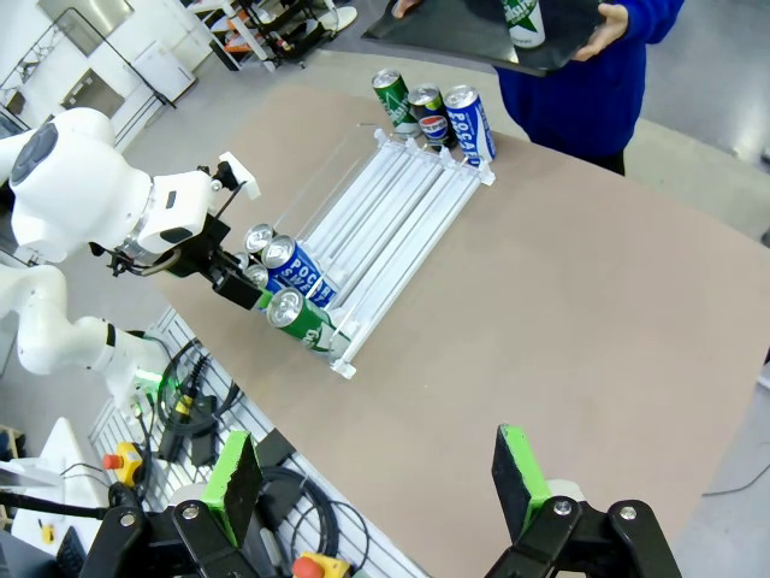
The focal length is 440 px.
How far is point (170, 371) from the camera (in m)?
0.931
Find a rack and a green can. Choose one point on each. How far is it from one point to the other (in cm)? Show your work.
Rack: at (383, 217), depth ≈ 69.6 cm
Green can: at (292, 313), depth ≈ 51.0 cm
Offset in the image plane ≈ 18.2 cm
Depth offset = 69.6 − 51.0 = 18.6 cm
Distance = √(offset in the image plane² + depth offset²) = √(18.2² + 18.6²) = 26.0 cm
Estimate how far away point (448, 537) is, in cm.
46.7
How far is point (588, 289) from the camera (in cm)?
52.5
